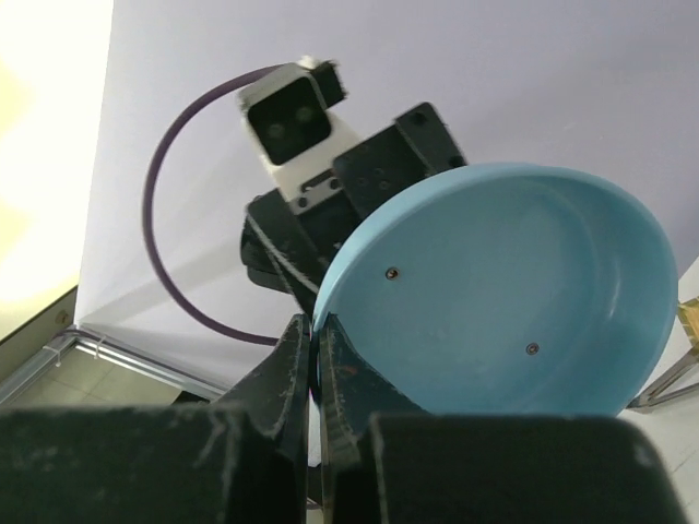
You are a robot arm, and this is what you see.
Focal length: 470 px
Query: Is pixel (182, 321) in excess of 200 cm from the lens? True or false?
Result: False
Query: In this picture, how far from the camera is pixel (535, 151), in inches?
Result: 27.2 in
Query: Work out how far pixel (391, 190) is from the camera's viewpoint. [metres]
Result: 0.257 m
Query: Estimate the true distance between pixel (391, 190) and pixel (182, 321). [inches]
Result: 29.4 in
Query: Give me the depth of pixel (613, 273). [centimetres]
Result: 16.3 cm
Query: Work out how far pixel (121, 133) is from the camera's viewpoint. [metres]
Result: 0.758 m
